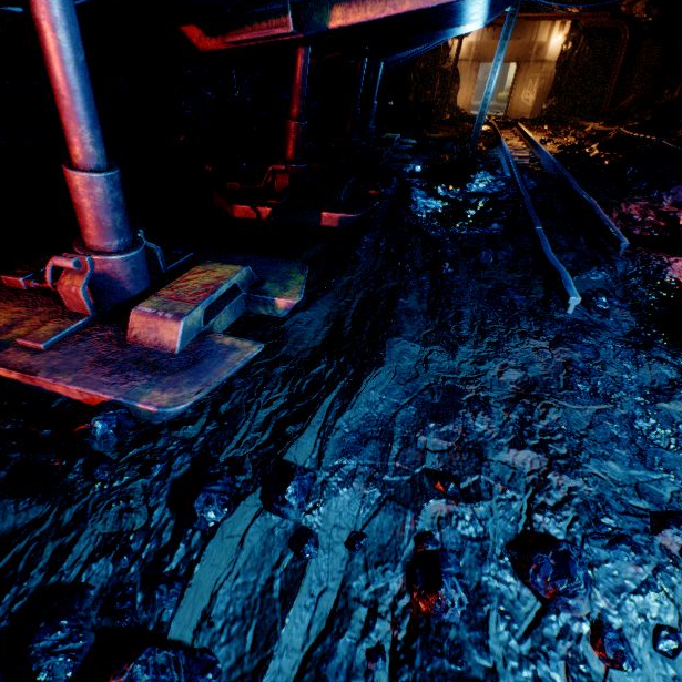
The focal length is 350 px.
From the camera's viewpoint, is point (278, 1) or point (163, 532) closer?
point (163, 532)

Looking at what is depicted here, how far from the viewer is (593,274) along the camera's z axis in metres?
3.33

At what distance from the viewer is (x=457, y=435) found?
5.74ft

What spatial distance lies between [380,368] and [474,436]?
0.61 m

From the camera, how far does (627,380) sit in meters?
2.14

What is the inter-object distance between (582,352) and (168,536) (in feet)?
8.26

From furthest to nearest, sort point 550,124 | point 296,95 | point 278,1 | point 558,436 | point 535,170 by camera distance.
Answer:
point 550,124 > point 535,170 > point 296,95 > point 278,1 > point 558,436

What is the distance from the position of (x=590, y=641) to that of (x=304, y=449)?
3.83ft

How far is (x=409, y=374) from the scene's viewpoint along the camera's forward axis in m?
2.11

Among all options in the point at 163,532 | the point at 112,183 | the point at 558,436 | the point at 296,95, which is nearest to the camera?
the point at 163,532

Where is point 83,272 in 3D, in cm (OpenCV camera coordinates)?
(-153, -41, 211)

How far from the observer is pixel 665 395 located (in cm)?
205

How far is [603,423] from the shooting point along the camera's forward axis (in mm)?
1860

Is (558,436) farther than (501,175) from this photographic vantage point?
No

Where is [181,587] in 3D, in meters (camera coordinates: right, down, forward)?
(-0.53, 0.82, 1.18)

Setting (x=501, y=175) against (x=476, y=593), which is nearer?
(x=476, y=593)

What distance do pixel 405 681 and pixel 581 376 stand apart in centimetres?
186

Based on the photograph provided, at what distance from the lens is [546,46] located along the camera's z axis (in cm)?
1632

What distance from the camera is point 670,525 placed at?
1.38m

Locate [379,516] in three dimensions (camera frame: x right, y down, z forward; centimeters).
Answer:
(16, 70, 142)

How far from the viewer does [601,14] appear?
1365cm

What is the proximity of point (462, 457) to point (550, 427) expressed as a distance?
1.76ft

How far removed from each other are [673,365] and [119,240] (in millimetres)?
3593
